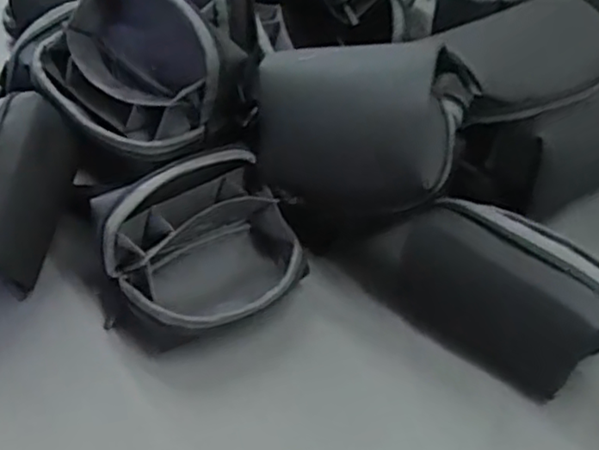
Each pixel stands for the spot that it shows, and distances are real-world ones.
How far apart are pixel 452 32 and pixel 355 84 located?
0.649ft

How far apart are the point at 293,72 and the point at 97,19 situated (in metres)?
0.20

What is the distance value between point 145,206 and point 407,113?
0.22 m

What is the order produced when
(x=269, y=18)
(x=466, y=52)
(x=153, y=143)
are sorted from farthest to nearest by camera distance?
(x=269, y=18) > (x=466, y=52) > (x=153, y=143)

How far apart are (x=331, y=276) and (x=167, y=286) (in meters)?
0.16

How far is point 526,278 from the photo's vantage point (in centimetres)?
54.1

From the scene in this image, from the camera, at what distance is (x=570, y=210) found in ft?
2.51

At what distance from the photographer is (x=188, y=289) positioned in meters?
0.59

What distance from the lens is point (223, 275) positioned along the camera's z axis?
0.61 metres

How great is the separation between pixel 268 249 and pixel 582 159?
13.32 inches

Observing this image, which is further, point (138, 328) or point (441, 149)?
point (138, 328)

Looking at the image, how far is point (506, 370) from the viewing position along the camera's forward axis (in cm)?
58.0

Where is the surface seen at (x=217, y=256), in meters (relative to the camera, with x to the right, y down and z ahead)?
(-0.078, 0.029, 0.619)

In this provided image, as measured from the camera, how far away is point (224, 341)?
1.993ft

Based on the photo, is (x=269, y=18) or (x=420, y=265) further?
(x=269, y=18)

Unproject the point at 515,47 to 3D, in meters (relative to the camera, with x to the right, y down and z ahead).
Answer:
(0.206, -0.171, 0.700)

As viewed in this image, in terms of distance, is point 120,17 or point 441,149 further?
point 120,17

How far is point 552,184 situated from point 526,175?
0.154 feet

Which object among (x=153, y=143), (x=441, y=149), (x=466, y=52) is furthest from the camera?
(x=466, y=52)

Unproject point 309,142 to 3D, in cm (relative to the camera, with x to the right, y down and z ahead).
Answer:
(0.6, -7.1, 59.4)

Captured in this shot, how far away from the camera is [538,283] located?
1.764 ft

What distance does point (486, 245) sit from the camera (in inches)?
21.53

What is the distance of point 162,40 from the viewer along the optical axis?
0.61 metres
